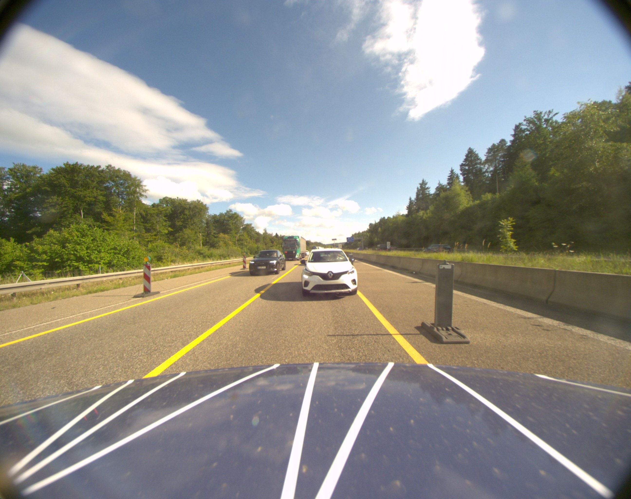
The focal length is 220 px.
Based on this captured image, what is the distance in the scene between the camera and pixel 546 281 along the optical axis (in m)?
5.54

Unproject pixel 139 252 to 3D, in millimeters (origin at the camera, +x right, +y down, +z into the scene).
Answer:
(-17510, 46, 21829)

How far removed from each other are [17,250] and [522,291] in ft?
105

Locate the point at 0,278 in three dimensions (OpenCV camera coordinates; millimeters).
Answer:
(-22277, 1894, 15605)

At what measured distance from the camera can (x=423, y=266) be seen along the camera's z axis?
12.2m

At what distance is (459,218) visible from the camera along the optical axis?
45250 millimetres

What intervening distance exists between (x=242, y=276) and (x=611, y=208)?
3433 cm

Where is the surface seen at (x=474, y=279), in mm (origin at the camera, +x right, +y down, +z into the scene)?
(5793, 1012, 8135)

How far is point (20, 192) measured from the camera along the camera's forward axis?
52.3m

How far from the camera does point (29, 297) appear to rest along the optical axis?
807 cm

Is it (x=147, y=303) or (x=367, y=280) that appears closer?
(x=147, y=303)

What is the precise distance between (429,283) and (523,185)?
34240 millimetres

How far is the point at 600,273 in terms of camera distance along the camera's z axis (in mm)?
5086

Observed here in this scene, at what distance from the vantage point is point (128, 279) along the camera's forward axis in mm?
11686

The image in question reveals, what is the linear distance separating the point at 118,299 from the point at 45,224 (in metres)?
64.3

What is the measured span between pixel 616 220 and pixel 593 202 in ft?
9.15

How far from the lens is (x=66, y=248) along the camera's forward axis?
1658 centimetres

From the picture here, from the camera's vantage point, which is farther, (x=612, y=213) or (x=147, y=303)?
(x=612, y=213)

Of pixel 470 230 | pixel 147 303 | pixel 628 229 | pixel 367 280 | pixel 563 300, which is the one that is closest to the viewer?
pixel 563 300

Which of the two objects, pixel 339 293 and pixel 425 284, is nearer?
pixel 339 293

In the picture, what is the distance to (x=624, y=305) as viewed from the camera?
162 inches

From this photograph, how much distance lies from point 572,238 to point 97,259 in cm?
4662

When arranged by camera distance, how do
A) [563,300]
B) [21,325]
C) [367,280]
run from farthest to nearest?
[367,280] → [21,325] → [563,300]
